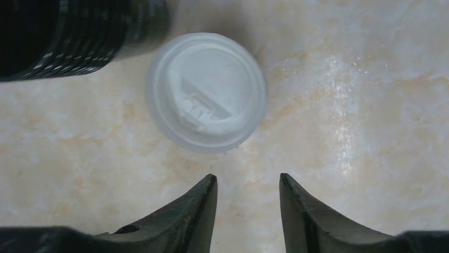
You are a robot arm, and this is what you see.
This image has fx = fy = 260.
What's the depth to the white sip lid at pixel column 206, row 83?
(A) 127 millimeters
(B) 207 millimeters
(B)
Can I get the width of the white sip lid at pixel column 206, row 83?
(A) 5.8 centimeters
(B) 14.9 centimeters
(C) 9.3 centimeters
(C)
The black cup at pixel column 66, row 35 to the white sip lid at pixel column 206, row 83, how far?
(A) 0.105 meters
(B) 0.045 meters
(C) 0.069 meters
(A)
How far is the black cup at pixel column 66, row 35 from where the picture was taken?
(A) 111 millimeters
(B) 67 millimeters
(A)
